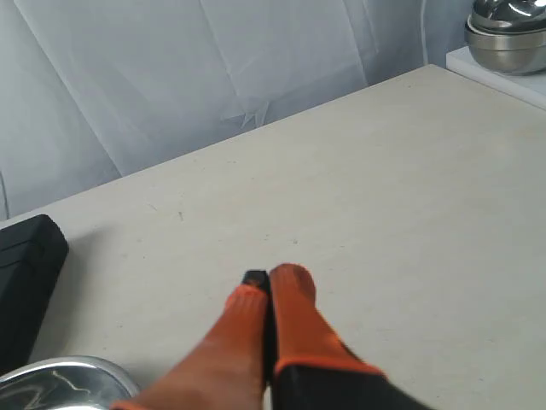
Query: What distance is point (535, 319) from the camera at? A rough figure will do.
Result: Approximately 29 cm
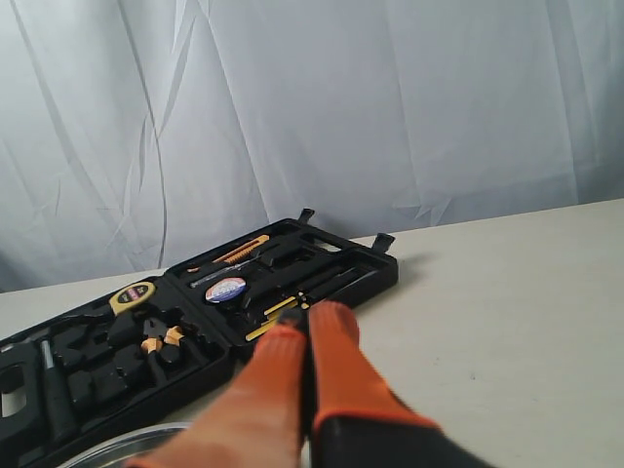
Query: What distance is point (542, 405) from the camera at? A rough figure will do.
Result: Approximately 36 cm
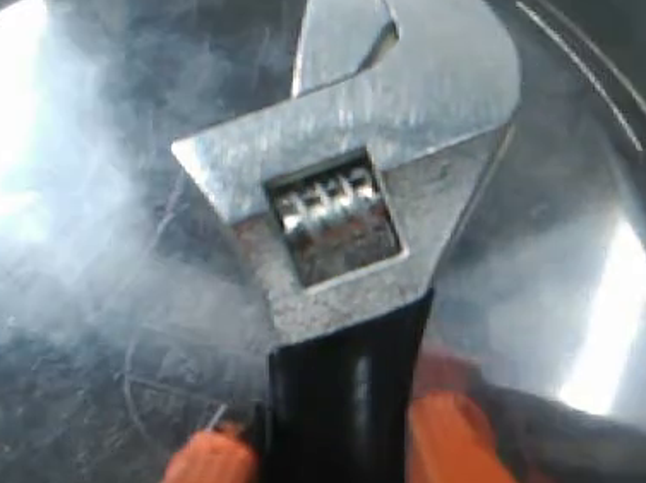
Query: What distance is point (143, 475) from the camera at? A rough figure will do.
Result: Approximately 16 cm
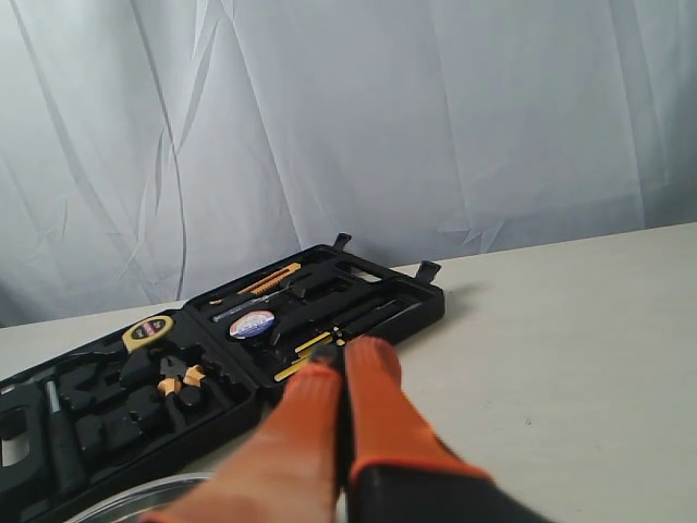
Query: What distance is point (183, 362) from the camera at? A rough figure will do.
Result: Approximately 55 cm
